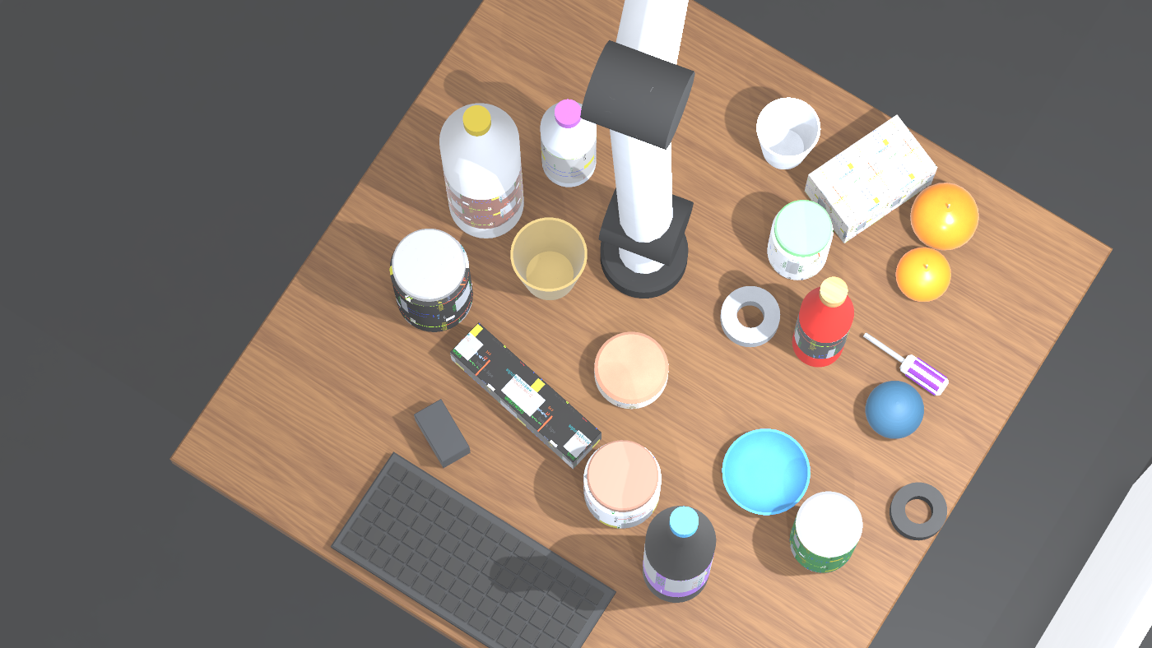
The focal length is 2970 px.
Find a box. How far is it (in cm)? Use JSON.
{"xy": [526, 395], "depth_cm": 338.9}
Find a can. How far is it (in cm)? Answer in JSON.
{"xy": [631, 370], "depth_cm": 339.9}
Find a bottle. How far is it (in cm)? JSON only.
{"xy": [678, 553], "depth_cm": 315.5}
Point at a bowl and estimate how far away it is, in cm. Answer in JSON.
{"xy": [766, 471], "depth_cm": 340.1}
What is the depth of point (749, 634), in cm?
335.8
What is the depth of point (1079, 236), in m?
3.47
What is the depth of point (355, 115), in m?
4.46
